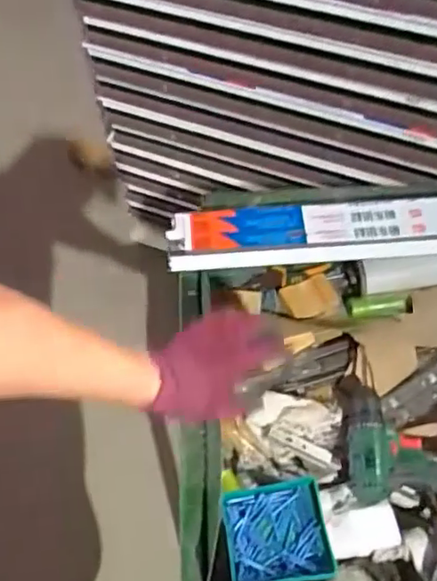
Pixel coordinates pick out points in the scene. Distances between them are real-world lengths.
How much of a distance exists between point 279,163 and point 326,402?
29.44 inches

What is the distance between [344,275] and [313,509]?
42.0 centimetres

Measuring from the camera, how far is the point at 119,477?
4.678ft

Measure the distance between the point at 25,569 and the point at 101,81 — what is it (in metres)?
1.182

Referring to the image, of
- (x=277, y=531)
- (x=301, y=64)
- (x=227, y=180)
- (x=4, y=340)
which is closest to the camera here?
(x=4, y=340)

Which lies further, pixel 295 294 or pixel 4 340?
pixel 295 294

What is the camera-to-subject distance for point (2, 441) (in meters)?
1.417

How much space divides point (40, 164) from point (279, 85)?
111.5 cm

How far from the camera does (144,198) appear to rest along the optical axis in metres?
1.712

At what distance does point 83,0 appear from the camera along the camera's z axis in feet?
4.378

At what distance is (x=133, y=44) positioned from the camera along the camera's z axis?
53.46 inches

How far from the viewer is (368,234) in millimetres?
833

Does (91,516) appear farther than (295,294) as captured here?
Yes

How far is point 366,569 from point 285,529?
0.111 meters

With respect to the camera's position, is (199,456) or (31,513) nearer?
(199,456)

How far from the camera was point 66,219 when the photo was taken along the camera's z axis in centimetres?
208.8

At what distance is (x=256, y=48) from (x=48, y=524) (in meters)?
1.163

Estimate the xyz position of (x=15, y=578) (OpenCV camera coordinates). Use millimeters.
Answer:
(-489, 695, 1275)

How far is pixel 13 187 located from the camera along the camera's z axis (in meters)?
2.148

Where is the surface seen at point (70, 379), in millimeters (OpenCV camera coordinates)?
(-130, 81, 495)

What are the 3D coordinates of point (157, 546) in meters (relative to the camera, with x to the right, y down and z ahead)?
(-0.154, 0.649, 1.363)

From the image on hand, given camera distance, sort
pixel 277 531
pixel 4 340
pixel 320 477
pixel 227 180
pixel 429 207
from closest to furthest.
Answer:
1. pixel 4 340
2. pixel 277 531
3. pixel 320 477
4. pixel 429 207
5. pixel 227 180

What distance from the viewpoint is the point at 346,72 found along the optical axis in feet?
4.083
